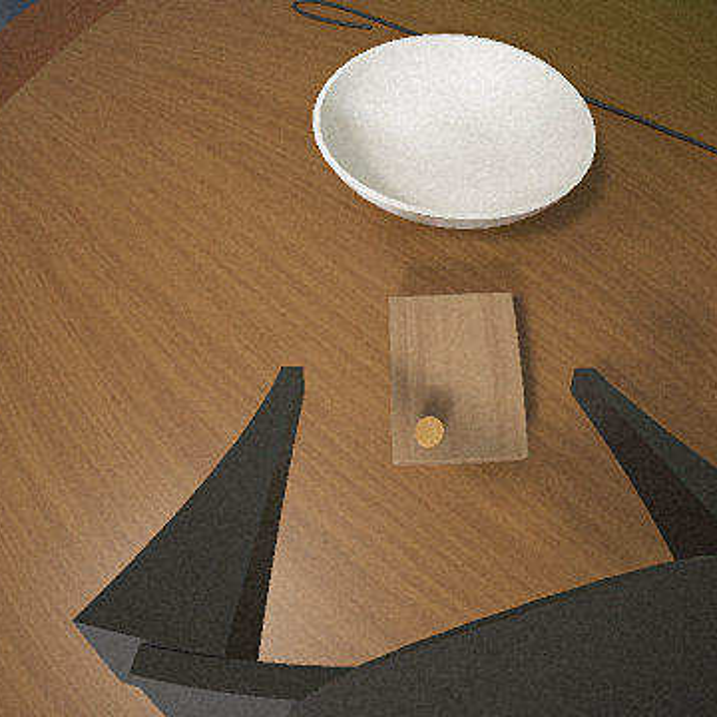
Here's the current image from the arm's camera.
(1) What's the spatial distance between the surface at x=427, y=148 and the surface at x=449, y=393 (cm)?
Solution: 14.1 centimetres.
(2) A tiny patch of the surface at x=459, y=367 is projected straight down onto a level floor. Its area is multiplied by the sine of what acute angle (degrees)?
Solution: 90°.
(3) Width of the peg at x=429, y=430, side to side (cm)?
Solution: 1.0 centimetres.
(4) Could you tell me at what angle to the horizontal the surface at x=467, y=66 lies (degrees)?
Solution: 58°.
